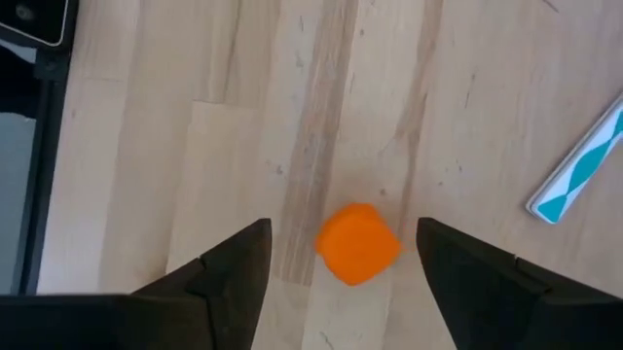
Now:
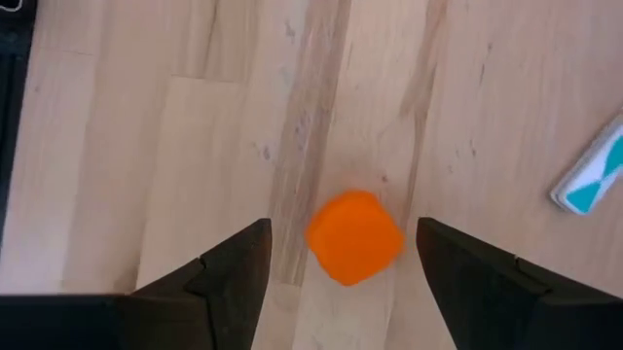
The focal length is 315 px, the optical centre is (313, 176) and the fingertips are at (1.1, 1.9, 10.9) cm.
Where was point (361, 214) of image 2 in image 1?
[363, 225]
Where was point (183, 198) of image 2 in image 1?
[205, 209]
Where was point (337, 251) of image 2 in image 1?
[343, 256]
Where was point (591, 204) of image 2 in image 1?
[559, 215]
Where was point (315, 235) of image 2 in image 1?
[323, 242]
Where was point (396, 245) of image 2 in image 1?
[394, 250]
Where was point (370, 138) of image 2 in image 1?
[370, 157]
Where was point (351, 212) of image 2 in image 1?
[355, 223]
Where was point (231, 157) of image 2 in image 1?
[248, 173]
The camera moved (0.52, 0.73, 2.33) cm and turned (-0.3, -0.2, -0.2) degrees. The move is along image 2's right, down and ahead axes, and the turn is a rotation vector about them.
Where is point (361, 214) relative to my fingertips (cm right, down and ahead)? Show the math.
Match in image 1: (363, 225)
Lens distortion: small, but there's too little parallax to triangulate reliably
Estimated depth ≈ 13.0 cm
Right of the camera = (x − centre x) × depth ÷ focal length = (361 − 313) × 13.0 ÷ 315 = 2.0 cm
Down from the camera = (y − centre y) × depth ÷ focal length = (214 − 176) × 13.0 ÷ 315 = 1.6 cm
From the fingertips = (right, down, depth) − fingertips = (2.0, 1.6, 13.0) − (1.1, 1.9, 10.9) = (0.9, -0.3, 2.1) cm
Would the fingertips close on that exact spot? no
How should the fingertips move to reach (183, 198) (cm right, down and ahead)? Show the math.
Match in image 1: (205, 209)
Lens distortion: small
Without the rotation = (205, 209) rotated by (0.3, 0.2, 0.2) degrees = (206, 207)
Parallax in x = 206 − 183 = 23 px
Pixels from centre = 206 − 313 = -107 px
Depth = (focal length × move right − pixels from centre × move ahead) ÷ parallax = (315 × 0.52 − (-107) × 2.33) ÷ 23 = (163.8 − (-249.31)) ÷ 23 = 413.11 ÷ 23 = 18.0 cm
Right of the camera = (x − centre x) × depth ÷ focal length = (183 − 313) × 18.0 ÷ 315 = -7.4 cm
Down from the camera = (y − centre y) × depth ÷ focal length = (198 − 176) × 18.0 ÷ 315 = 1.3 cm
From the fingertips = (right, down, depth) − fingertips = (-7.4, 1.3, 18.0) − (1.1, 1.9, 10.9) = (-8.5, -0.6, 7.1) cm
Would the fingertips close on that exact spot? no
